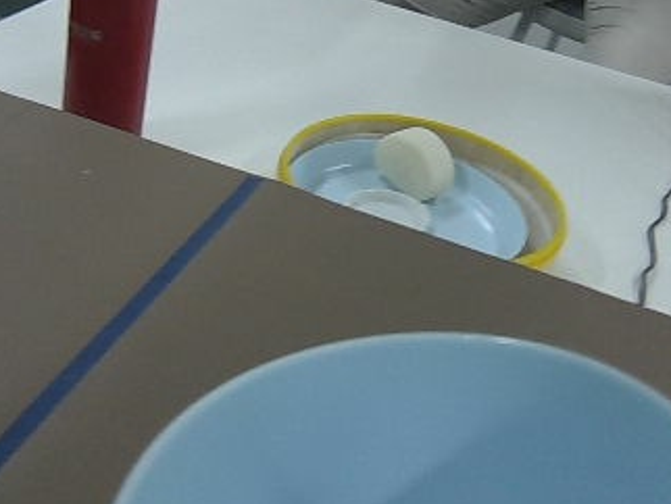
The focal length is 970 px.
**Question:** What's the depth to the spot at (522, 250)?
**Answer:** 715 mm

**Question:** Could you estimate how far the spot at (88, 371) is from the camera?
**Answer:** 421 mm

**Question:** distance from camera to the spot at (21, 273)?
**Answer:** 470 mm

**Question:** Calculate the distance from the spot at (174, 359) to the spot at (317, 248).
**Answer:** 118 mm

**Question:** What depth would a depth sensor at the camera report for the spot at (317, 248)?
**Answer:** 522 mm

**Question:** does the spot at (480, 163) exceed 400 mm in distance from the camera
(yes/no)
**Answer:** yes

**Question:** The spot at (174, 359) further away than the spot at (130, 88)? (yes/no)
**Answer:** no

